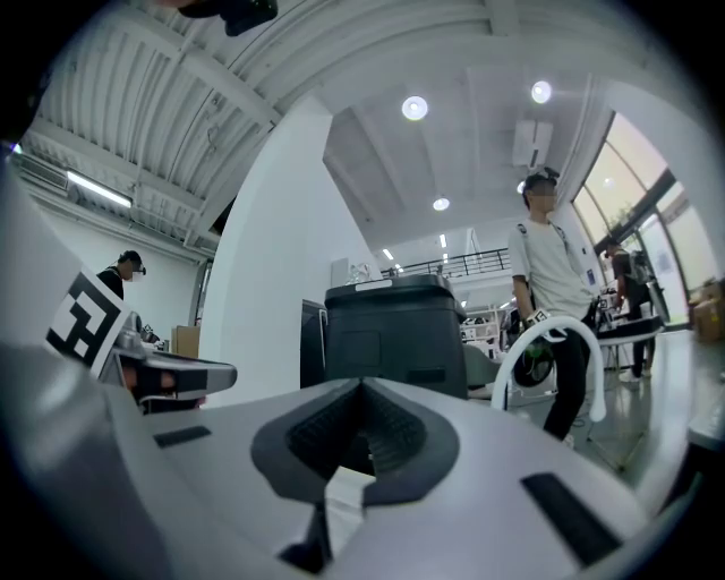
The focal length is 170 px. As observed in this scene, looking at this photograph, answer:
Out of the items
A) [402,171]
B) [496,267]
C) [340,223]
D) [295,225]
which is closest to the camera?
[295,225]

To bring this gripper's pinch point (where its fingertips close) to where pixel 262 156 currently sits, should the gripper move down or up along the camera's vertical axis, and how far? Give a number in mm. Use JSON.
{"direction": "up", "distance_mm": 614}

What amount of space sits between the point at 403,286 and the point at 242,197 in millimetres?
614

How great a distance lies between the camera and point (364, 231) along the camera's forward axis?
19.694ft

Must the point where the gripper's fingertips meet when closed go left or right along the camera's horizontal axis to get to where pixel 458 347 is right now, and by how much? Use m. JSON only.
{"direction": "right", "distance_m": 0.314}

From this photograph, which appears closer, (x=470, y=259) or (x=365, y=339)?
(x=365, y=339)

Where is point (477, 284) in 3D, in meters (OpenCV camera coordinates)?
(3.327, -0.234, 4.499)

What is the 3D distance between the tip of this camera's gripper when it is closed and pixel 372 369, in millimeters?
487

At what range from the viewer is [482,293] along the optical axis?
453.2 cm

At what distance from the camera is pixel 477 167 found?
11.364ft

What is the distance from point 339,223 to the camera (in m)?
2.48

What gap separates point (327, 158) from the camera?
387.3 cm

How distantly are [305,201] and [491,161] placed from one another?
535.7 centimetres

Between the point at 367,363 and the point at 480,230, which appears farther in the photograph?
the point at 480,230

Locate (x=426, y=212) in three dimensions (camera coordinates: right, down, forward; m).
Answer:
(2.061, -2.665, 5.181)

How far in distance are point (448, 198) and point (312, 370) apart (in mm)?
5725

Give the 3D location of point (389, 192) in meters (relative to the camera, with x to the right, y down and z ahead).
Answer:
(0.759, -3.072, 4.744)

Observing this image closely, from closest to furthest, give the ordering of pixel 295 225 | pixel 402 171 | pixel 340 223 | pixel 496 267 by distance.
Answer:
pixel 295 225, pixel 340 223, pixel 402 171, pixel 496 267

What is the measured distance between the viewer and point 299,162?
580 millimetres

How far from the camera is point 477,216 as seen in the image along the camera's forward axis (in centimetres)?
457.3

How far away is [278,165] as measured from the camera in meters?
0.48

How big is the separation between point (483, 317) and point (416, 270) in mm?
2614

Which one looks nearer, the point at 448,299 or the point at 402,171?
the point at 448,299

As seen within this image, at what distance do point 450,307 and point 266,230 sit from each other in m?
0.63

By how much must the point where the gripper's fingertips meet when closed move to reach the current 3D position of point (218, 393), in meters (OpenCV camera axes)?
(-0.301, 0.160, 0.157)

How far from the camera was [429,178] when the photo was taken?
13.534ft

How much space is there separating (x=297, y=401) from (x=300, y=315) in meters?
0.48
